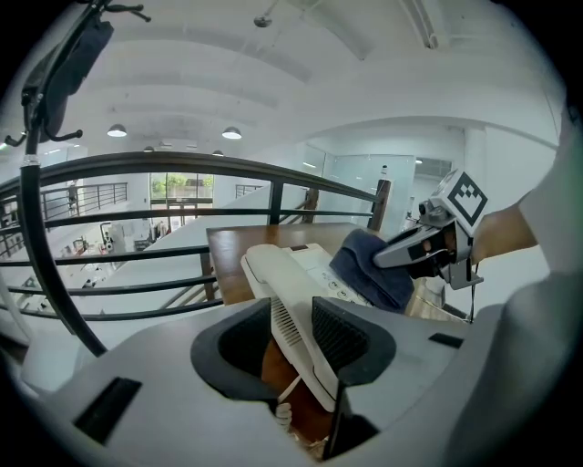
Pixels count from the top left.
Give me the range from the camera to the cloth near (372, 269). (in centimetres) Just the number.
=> 17.9
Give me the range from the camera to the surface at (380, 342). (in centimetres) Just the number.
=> 4.6
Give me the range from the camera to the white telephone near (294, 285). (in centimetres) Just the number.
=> 14.1
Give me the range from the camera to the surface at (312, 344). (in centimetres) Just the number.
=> 10.7
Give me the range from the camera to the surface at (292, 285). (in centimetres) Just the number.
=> 14.0
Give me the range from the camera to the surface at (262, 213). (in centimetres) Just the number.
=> 73.2
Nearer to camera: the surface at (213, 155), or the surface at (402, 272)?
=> surface at (402, 272)
